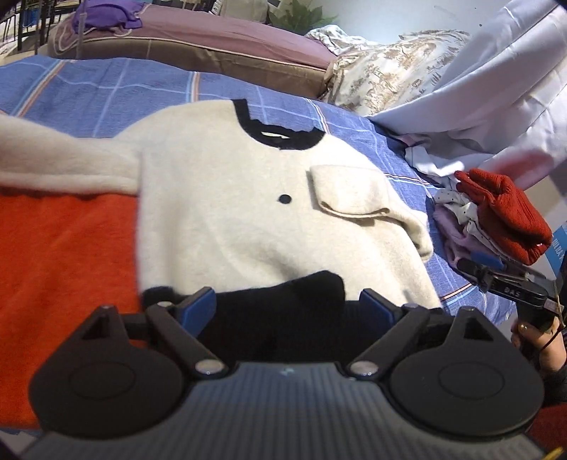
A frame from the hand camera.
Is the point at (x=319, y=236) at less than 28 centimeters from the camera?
No

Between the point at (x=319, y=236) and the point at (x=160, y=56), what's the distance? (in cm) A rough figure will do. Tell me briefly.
Around 83 centimeters.

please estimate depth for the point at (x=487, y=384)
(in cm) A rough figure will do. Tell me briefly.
It's roughly 4 centimeters from the lens.

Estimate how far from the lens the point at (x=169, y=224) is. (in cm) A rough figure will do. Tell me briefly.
Its depth is about 20 centimeters.

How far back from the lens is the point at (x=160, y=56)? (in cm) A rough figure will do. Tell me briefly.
It's 68 centimeters away.

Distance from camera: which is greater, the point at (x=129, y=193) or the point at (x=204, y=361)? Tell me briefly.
The point at (x=129, y=193) is further.

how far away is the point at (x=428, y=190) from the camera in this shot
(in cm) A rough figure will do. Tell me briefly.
Maybe 69 centimeters.

